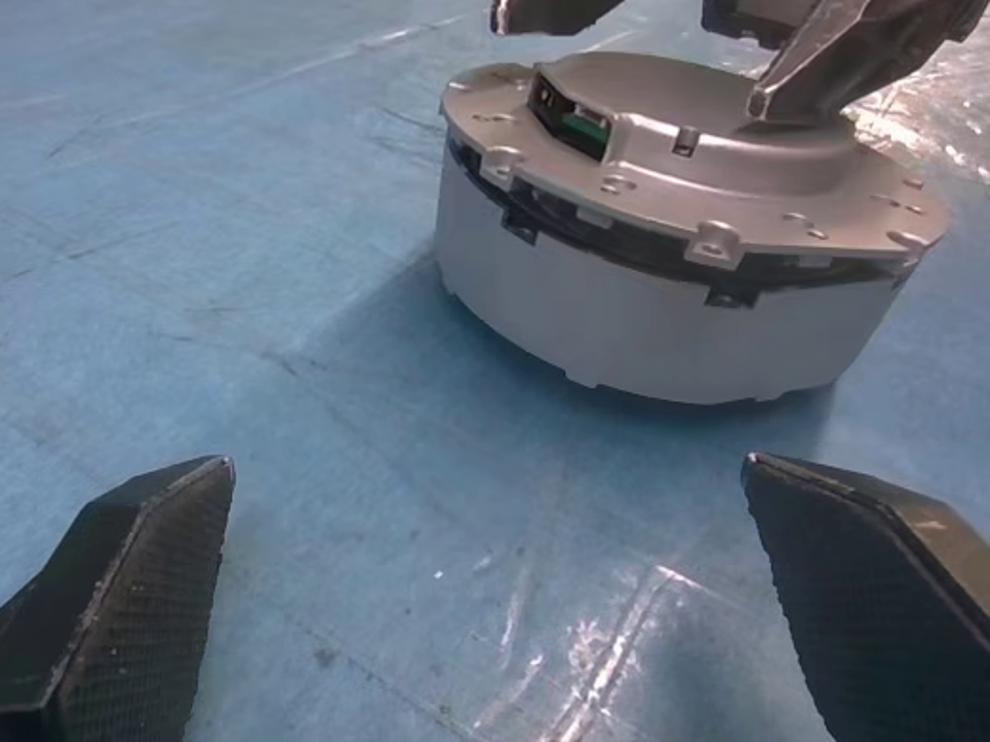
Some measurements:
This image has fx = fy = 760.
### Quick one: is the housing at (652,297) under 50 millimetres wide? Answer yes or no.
no

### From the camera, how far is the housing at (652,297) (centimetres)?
12.2 centimetres

